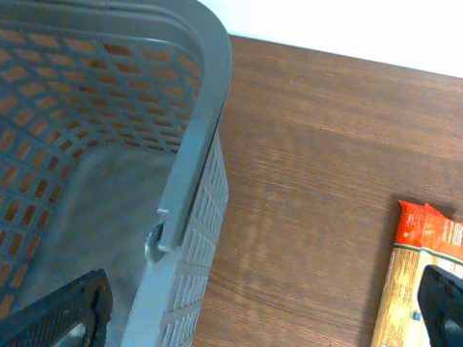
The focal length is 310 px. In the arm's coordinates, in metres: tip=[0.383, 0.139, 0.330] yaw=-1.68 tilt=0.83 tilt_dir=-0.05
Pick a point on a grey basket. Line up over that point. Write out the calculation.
Grey basket: pixel (94, 77)
Where the gripper would land: (284, 294)
Gap right in the image ≈ -0.184 m
Gap up in the image ≈ 0.200 m
Image right, in the arm's axes = (cos(yaw), sin(yaw)) = (cos(-1.68), sin(-1.68)) = (-0.109, -0.994)
Image up, in the arm's axes = (-sin(yaw), cos(yaw)) = (0.994, -0.109)
Move = gap right · image right + gap up · image up = -0.184 · (-0.109, -0.994) + 0.200 · (0.994, -0.109) = (0.219, 0.161) m
New position = tip + move = (0.383, 0.139) + (0.219, 0.161) = (0.602, 0.300) m
Distance to move = √(0.219² + 0.161²) = 0.272 m
Lined up to begin with (within 0.02 m)? 0.272 ≥ 0.02, so no
